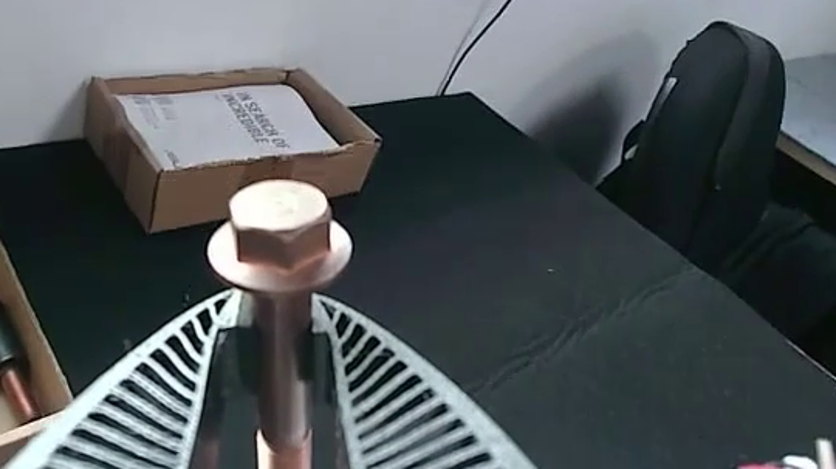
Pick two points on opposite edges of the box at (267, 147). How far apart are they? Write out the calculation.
Actual span: about 21.0 cm
Opposite edges: (99, 156), (380, 141)
Apparent span = sqrt((380 - 99)^2 + (156 - 141)^2) = 281 px
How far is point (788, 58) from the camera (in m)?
1.33
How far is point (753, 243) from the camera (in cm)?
115.0
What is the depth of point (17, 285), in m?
0.36
